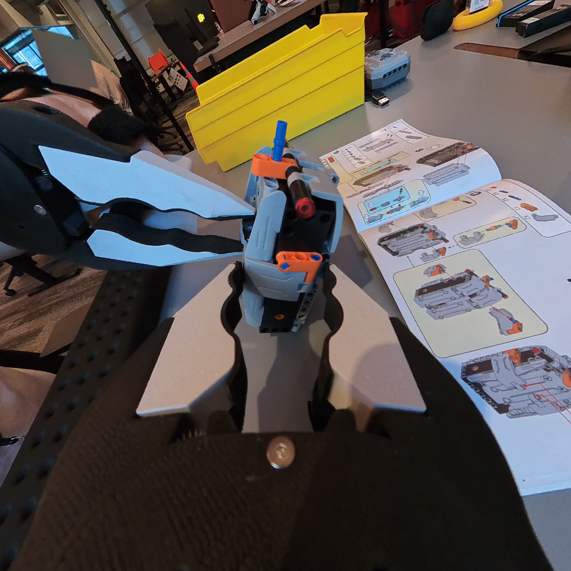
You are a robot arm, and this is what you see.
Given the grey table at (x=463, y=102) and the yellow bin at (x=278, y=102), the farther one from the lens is the yellow bin.
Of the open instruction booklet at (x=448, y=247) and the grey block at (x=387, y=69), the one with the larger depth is the grey block.
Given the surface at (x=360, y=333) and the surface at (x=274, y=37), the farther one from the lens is the surface at (x=274, y=37).
